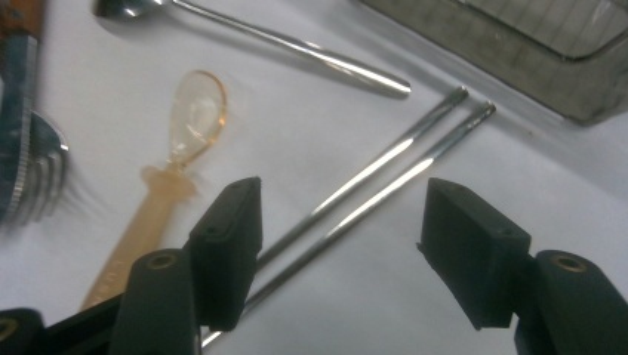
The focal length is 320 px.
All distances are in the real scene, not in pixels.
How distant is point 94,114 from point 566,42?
0.223 m

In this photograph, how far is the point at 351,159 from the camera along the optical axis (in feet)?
0.527

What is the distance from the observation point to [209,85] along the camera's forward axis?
0.553ft

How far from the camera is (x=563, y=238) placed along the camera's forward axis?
5.99 inches

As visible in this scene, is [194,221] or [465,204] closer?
[465,204]

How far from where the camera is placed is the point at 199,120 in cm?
16.5

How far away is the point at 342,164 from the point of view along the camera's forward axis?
0.160 metres

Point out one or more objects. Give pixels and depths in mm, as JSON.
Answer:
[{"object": "worktop", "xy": [311, 133], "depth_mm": 163}]

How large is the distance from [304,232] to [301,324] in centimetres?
4.1

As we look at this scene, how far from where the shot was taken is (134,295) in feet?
0.183

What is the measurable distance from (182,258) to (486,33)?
0.156 m

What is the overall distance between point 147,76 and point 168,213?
0.076 meters

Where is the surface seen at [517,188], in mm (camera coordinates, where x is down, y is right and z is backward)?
(5, 100, -157)

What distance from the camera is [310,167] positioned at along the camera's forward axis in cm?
16.0

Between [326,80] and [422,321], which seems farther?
[326,80]

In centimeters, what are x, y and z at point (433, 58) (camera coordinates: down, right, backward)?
(-6.4, 6.4, -17.2)

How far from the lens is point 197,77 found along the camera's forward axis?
0.170 m

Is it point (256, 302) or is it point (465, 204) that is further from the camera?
point (256, 302)
